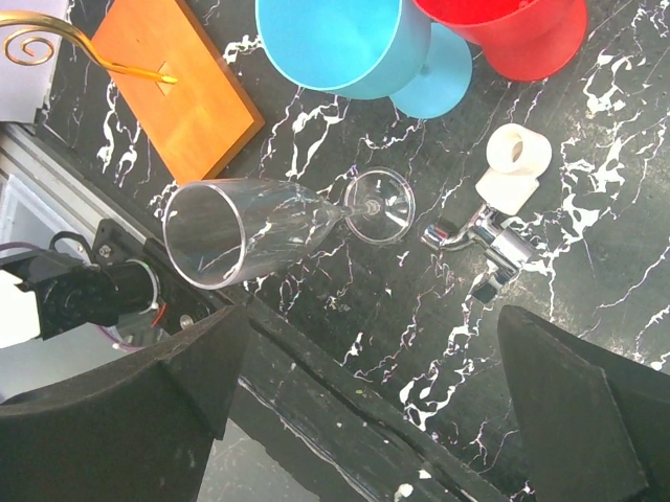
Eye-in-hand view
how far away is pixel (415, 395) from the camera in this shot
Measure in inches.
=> 16.4 inches from the camera.
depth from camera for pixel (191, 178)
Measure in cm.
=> Around 48.4 centimeters.
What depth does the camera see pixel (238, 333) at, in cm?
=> Around 14.2 centimeters.
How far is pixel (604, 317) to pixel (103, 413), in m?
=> Looks like 0.351 meters.
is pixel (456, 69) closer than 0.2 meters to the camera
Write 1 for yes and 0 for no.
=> 0
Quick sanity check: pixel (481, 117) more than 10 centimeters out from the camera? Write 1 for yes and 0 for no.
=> 1
